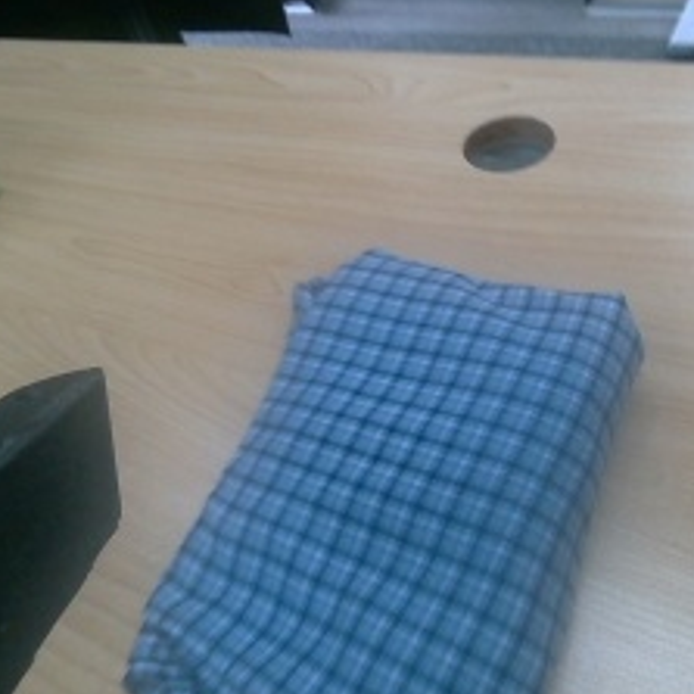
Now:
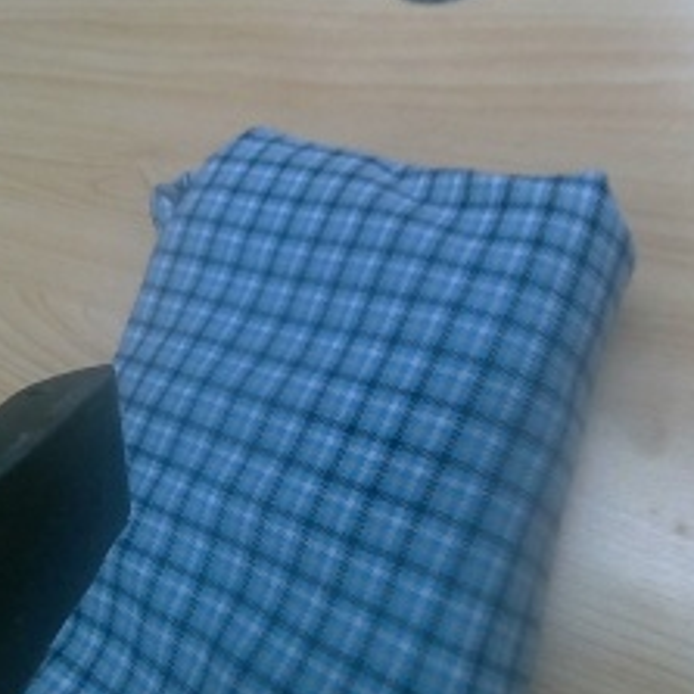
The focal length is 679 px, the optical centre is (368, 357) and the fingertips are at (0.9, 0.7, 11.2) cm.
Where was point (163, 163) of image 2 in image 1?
[290, 270]
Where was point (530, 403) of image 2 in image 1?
[572, 434]
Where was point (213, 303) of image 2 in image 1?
[344, 364]
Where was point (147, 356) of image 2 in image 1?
[292, 398]
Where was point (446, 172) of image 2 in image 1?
[513, 287]
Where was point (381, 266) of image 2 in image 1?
[470, 342]
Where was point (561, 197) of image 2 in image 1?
[594, 307]
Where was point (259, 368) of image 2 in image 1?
[381, 407]
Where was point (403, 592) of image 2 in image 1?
[468, 586]
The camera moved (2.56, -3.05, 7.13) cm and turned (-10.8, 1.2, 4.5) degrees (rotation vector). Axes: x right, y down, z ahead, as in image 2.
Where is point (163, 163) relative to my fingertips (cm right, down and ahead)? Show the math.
In image 1: (290, 270)
Lens distortion: small
With the camera's turn undone = (290, 270) rotated by (10.8, -1.2, -4.5) degrees = (260, 142)
Disparity in x = 260 − 163 = 97 px
Pixels from centre = 260 − 368 = -108 px
Depth = (focal length × move right − pixels from centre × move ahead) ÷ disparity = (679 × 2.56 − (-108) × 7.13) ÷ 97 = (1738.24 − (-770.04)) ÷ 97 = 2508.28 ÷ 97 = 25.9 cm
Right of the camera = (x − centre x) × depth ÷ focal length = (163 − 368) × 25.9 ÷ 679 = -7.8 cm
Down from the camera = (y − centre y) × depth ÷ focal length = (163 − 357) × 25.9 ÷ 679 = -7.4 cm
From the fingertips = (right, down, depth) − fingertips = (-7.8, -7.4, 25.9) − (0.9, 0.7, 11.2) = (-8.7, -8.1, 14.7) cm
Between the fingers? no
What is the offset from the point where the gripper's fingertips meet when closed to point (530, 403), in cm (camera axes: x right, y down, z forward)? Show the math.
In image 1: (572, 434)
Lens distortion: small
With the camera's turn undone = (572, 434) rotated by (10.8, -1.2, -4.5) degrees = (557, 290)
Disparity in y = 290 − 403 = -113 px
Pixels from centre = 290 − 357 = -67 px
Depth = (focal length × move down − pixels from centre × move ahead) ÷ disparity = (679 × (-3.05) − (-67) × 7.13) ÷ (-113) = (-2070.95 − (-477.71)) ÷ (-113) = -1593.24 ÷ (-113) = 14.1 cm
Right of the camera = (x − centre x) × depth ÷ focal length = (530 − 368) × 14.1 ÷ 679 = 3.4 cm
Down from the camera = (y − centre y) × depth ÷ focal length = (403 − 357) × 14.1 ÷ 679 = 1.0 cm
From the fingertips = (right, down, depth) − fingertips = (3.4, 1.0, 14.1) − (0.9, 0.7, 11.2) = (2.5, 0.3, 2.9) cm
Between the fingers? no
